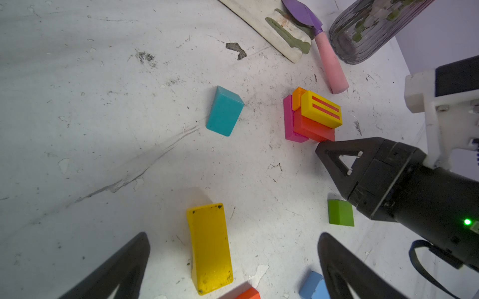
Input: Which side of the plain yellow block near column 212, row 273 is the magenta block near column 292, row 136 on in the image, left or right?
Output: right
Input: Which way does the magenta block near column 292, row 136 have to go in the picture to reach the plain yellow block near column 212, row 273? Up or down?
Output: down
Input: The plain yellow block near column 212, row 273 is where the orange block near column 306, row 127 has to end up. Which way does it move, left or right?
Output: left
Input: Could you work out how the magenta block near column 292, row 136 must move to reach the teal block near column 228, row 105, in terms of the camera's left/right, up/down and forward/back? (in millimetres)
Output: 83 mm to the left / 29 mm up / 42 mm back
